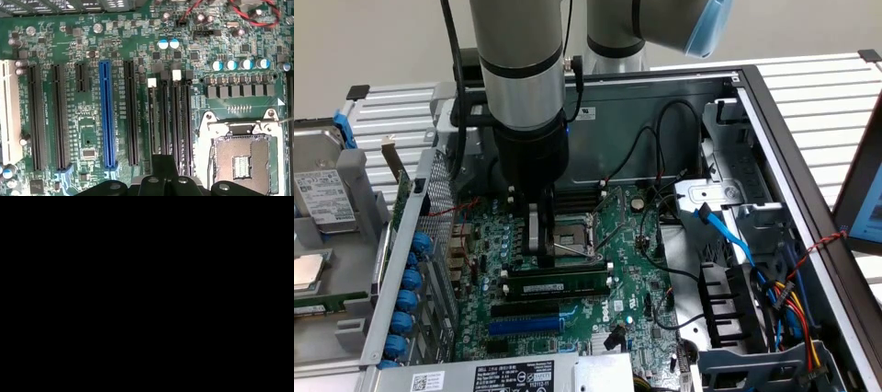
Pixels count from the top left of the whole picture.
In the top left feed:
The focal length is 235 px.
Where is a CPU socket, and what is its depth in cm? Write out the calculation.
Position in the image: (243, 157)
Edge pixels: (195, 154), (283, 154)
Size in the image = 283 - 195 = 88 px
Physical size ~ 8.1 cm
Depth = focal length * physical size / size in the image = 235 * 8.1 / 88 = 21.6 cm
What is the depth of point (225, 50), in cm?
20.7
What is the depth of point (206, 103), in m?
0.208
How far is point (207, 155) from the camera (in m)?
0.207
